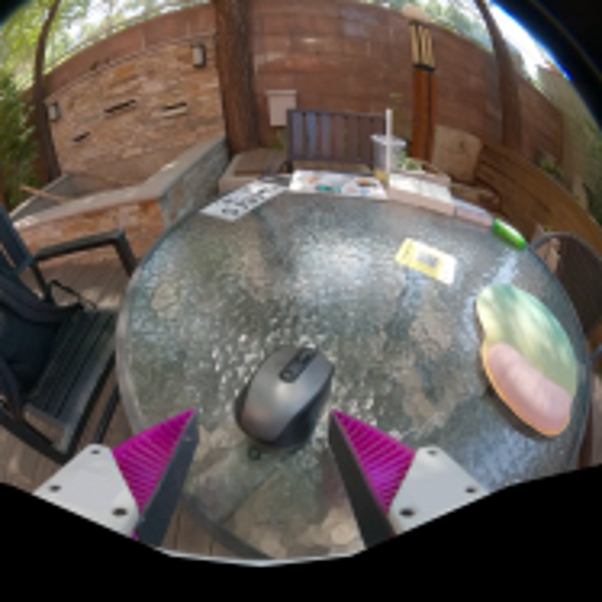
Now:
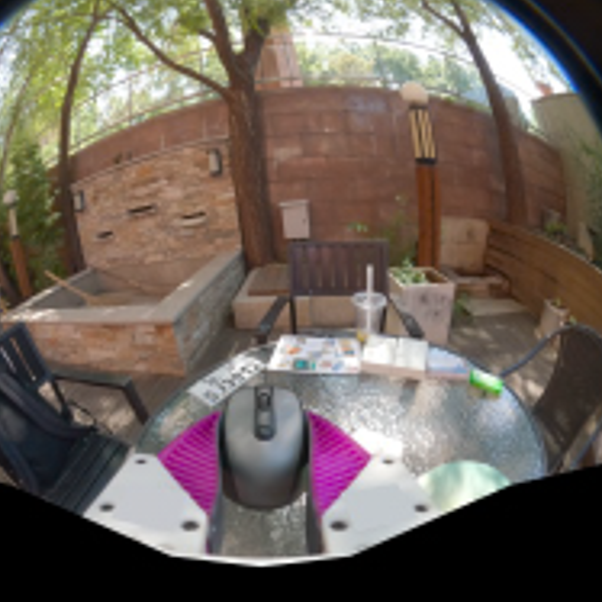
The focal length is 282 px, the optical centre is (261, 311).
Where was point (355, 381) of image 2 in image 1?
[386, 205]
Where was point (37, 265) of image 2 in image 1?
[11, 183]
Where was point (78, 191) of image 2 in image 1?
[53, 103]
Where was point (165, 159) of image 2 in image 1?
[146, 57]
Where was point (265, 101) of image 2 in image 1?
[255, 4]
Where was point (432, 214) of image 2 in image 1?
[429, 113]
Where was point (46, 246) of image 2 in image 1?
[21, 162]
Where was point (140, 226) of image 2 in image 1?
[117, 123]
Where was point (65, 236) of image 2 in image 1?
[40, 148]
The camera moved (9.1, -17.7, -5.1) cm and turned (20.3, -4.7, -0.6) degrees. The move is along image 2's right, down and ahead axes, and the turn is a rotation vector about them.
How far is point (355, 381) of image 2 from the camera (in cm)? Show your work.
Match in image 1: (386, 205)
Lens distortion: too large to triangulate
Depth by eye ≈ 56.5 cm
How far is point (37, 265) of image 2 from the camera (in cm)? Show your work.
Match in image 1: (11, 183)
Lens distortion: too large to triangulate
Depth by eye ≈ 324.4 cm
